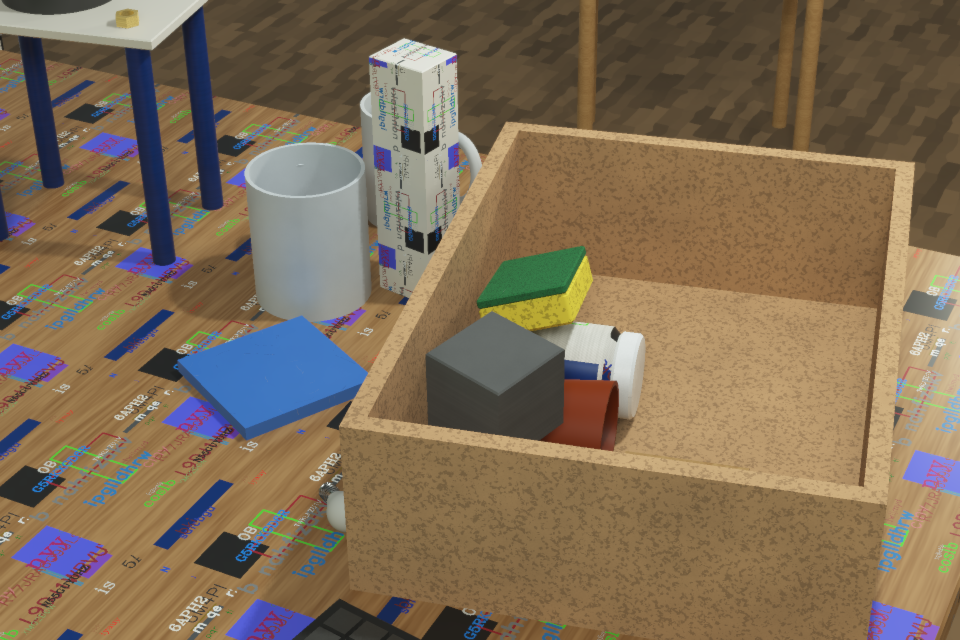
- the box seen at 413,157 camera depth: 1.22 m.
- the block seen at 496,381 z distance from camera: 0.98 m.
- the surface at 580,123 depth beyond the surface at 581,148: 1.72 m.
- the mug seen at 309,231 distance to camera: 1.22 m.
